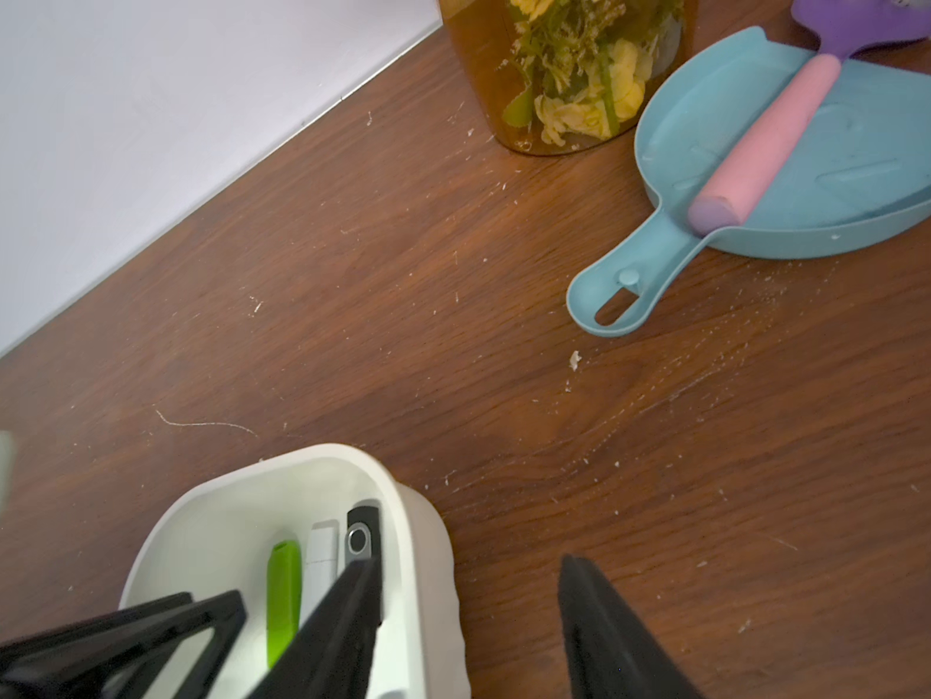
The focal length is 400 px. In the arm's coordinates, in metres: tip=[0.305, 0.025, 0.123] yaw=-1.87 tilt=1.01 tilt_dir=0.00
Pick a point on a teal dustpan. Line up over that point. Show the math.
Teal dustpan: at (900, 141)
Going straight down, the gripper lands at: (556, 583)
Error right in the picture ~ 0.186 m
Error up in the picture ~ 0.175 m
Picture right, in the arm's axes = (cos(yaw), sin(yaw)) = (cos(-1.87), sin(-1.87)) = (-0.295, -0.956)
Picture up, in the arm's axes = (-sin(yaw), cos(yaw)) = (0.956, -0.295)
Move = error right * picture right + error up * picture up = 0.186 * (-0.295, -0.956) + 0.175 * (0.956, -0.295) = (0.112, -0.229) m
New position = tip + move = (0.305, 0.025) + (0.112, -0.229) = (0.417, -0.204) m
Distance to move = sqrt(0.112**2 + (-0.229)**2) = 0.255 m
Lined up before moving (within 0.02 m)? 0.255 >= 0.02, so no
